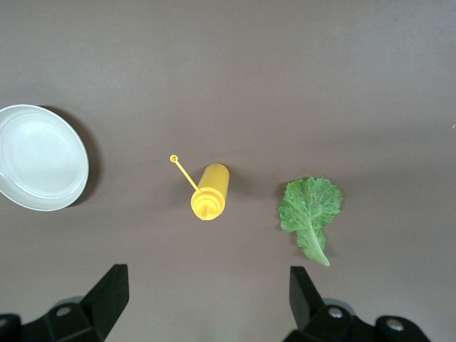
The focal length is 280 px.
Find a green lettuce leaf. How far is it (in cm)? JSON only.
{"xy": [311, 203], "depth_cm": 49.4}
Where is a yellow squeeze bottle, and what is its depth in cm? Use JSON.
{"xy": [208, 201], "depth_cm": 36.5}
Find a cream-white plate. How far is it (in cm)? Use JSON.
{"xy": [43, 154], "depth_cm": 51.2}
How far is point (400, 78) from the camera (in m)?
0.45
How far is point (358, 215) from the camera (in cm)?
51.9
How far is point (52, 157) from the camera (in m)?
0.51
